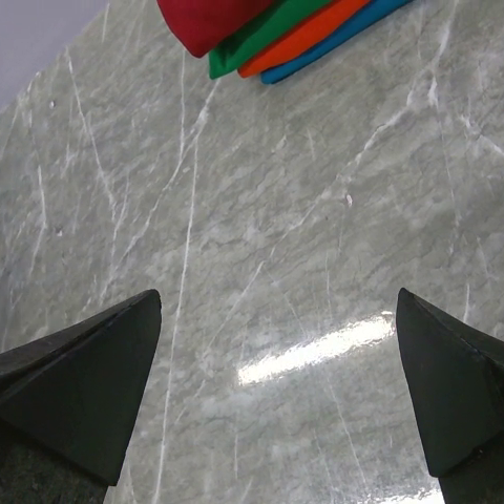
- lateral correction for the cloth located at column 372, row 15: right
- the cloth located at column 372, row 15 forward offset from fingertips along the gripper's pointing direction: 250 mm
